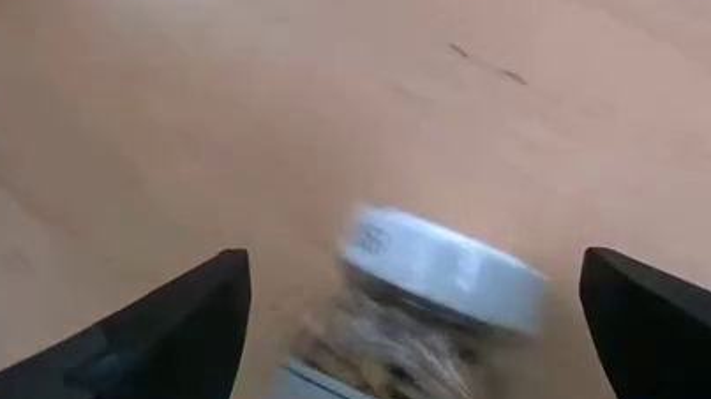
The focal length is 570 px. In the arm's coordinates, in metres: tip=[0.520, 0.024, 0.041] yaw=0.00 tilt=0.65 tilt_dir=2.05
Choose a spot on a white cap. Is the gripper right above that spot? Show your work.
White cap: at (411, 253)
Going straight down, the gripper lands at: (429, 267)
Gap right in the picture ≈ -0.003 m
Gap up in the picture ≈ 0.003 m
Picture right, in the arm's axes = (cos(yaw), sin(yaw)) = (cos(0.00), sin(0.00)) = (1.000, 0.000)
Picture up, in the arm's axes = (-sin(yaw), cos(yaw)) = (0.000, 1.000)
Move = gap right × picture right + gap up × picture up = -0.003 × (1.000, 0.000) + 0.003 × (0.000, 1.000) = (-0.003, 0.003) m
Goal = tip + move = (0.520, 0.024) + (-0.003, 0.003) = (0.517, 0.027) m
Length of the move = √((-0.003)² + 0.003²) = 0.004 m
Lined up (within 0.02 m)? 0.004 < 0.02, so yes
